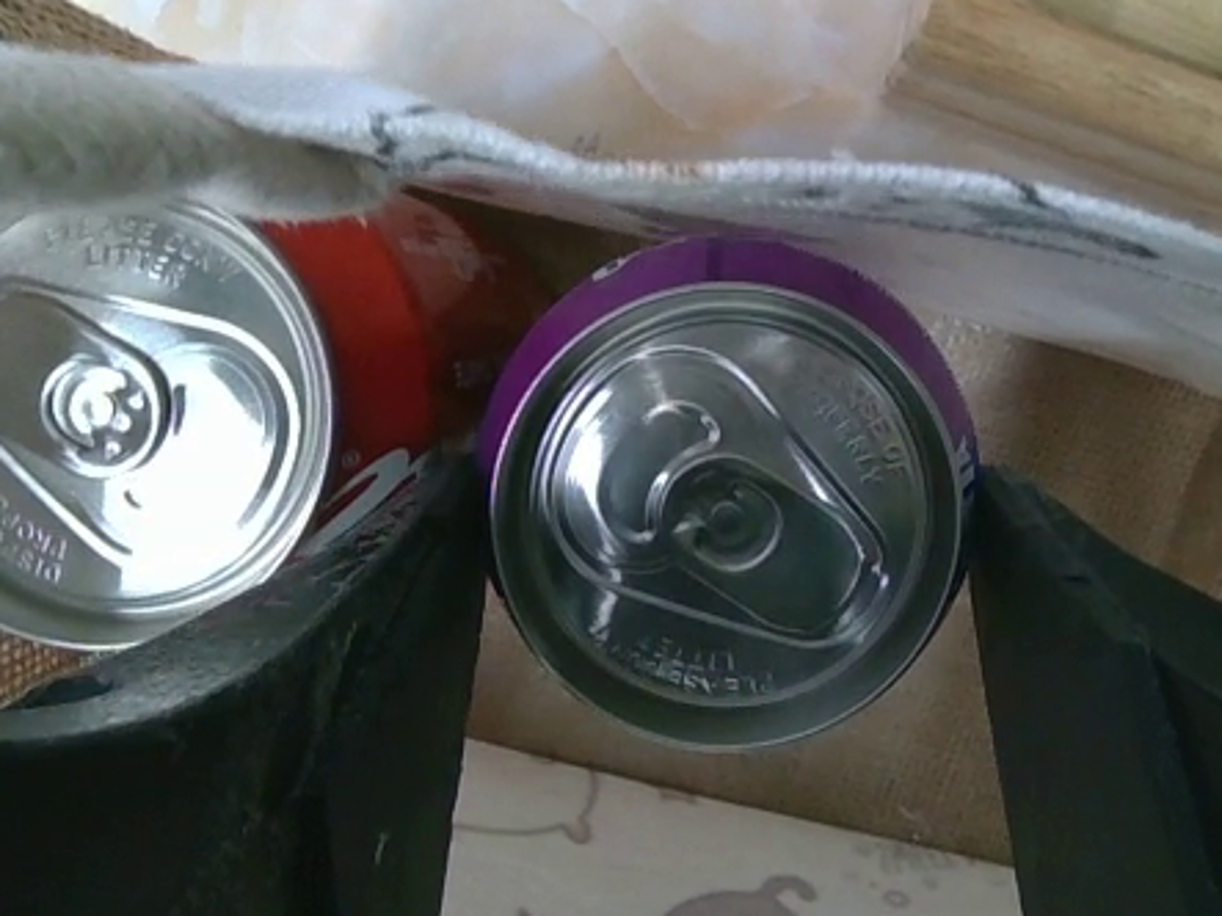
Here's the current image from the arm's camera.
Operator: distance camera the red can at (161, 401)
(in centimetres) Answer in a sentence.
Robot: The red can at (161, 401) sits 12 centimetres from the camera.
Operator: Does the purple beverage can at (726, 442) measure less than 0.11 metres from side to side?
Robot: Yes.
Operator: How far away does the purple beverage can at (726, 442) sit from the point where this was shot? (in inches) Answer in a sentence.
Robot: Seen from the camera, the purple beverage can at (726, 442) lies at a depth of 5 inches.
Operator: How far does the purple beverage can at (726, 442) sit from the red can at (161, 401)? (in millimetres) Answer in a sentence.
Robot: The distance from the red can at (161, 401) to the purple beverage can at (726, 442) is 63 millimetres.
